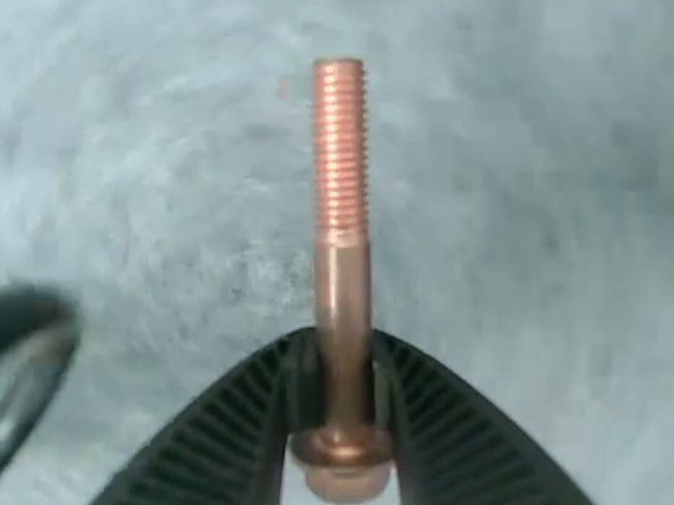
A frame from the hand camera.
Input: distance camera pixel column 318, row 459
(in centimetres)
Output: 12.1 cm
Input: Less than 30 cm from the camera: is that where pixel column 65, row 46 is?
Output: yes
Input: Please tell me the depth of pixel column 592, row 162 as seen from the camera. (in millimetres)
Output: 172 mm
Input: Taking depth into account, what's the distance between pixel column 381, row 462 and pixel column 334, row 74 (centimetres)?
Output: 6.7 cm
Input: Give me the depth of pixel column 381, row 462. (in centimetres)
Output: 11.6 cm
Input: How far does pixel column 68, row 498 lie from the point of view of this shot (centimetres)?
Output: 24.5 cm
